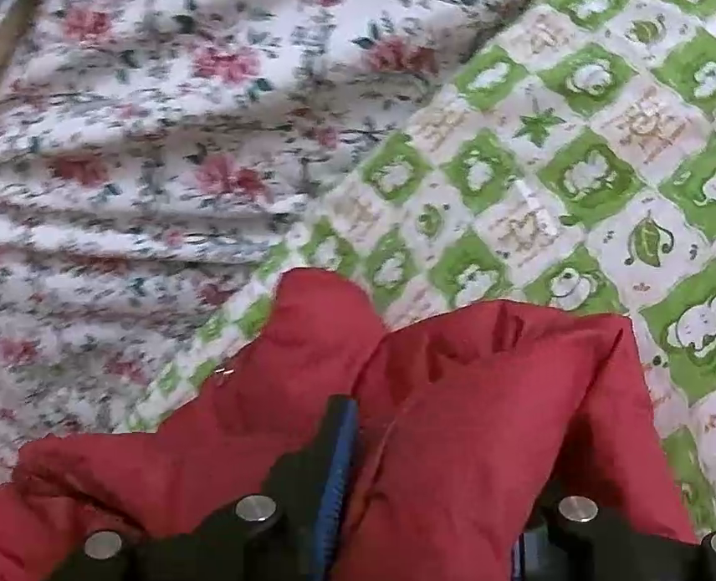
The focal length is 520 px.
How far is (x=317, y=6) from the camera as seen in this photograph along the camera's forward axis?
0.953 ft

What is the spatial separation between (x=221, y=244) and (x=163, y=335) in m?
0.121

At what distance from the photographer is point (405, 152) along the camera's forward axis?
12.36 inches

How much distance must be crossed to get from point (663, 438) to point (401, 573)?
0.134m

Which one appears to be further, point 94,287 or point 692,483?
point 94,287

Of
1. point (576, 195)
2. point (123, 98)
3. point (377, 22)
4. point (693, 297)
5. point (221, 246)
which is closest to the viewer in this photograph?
point (693, 297)

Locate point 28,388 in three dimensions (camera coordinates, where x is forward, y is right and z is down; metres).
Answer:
(0.455, -0.348, 0.103)

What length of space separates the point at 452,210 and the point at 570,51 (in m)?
0.113

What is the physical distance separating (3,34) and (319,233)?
0.296 meters

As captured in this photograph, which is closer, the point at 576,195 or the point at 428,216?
the point at 576,195

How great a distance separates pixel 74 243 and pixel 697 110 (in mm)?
423

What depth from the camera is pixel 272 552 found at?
7.3 centimetres

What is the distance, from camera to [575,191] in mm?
226

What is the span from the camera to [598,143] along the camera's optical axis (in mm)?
219

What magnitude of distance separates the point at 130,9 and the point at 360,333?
0.874ft

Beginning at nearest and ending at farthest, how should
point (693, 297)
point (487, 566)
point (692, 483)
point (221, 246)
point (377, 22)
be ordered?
1. point (487, 566)
2. point (692, 483)
3. point (693, 297)
4. point (377, 22)
5. point (221, 246)

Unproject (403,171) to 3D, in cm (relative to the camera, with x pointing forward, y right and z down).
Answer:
(31.1, 2.8, -7.3)

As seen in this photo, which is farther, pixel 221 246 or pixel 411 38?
pixel 221 246

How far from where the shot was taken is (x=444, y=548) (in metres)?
0.071

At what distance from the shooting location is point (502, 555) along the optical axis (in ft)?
0.238

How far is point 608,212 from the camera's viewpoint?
0.209 meters

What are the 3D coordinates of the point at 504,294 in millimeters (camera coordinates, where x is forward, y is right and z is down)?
(246, 72, 2)

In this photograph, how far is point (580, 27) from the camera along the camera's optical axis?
0.239 m
